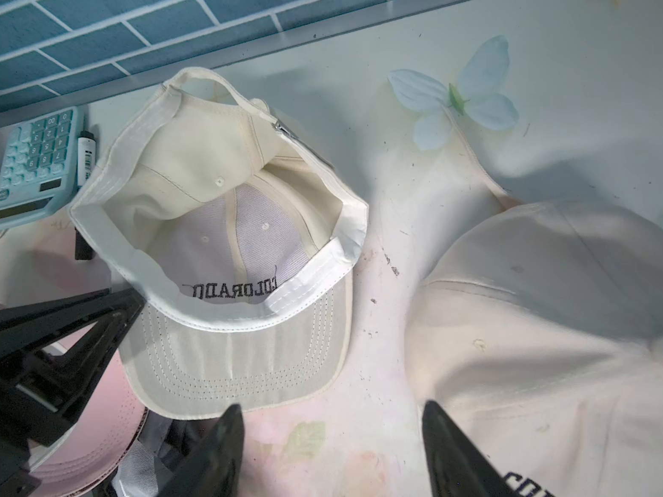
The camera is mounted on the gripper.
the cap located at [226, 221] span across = 0.246 metres
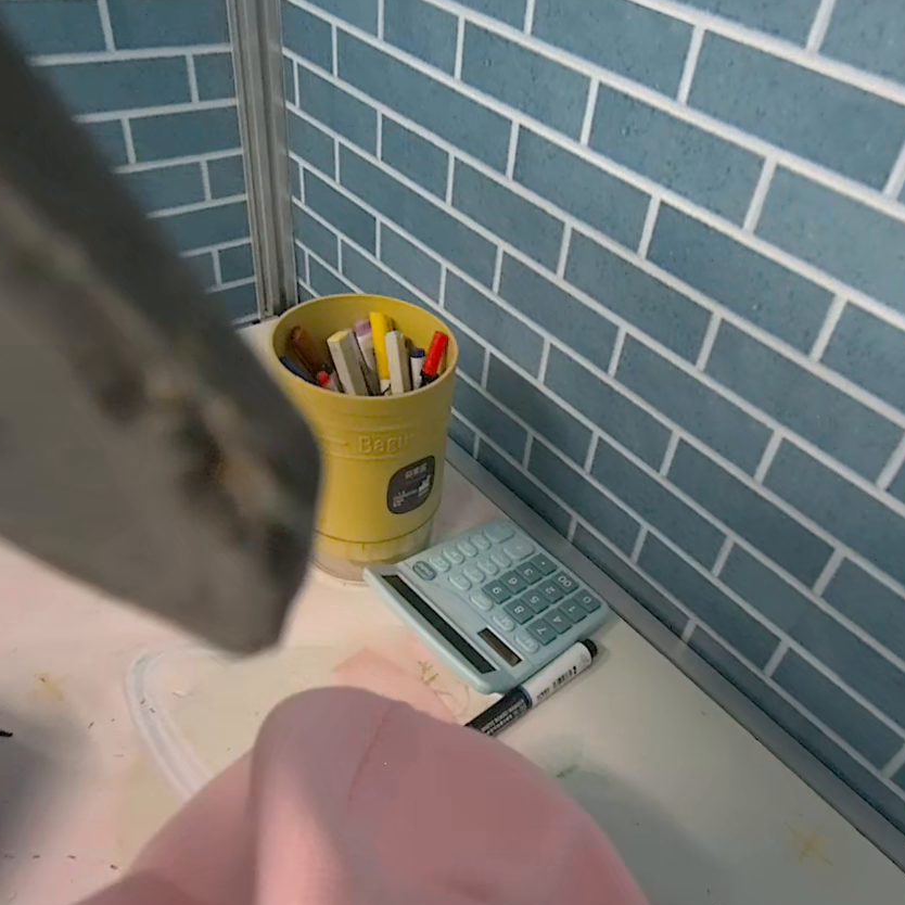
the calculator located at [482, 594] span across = 0.117 metres
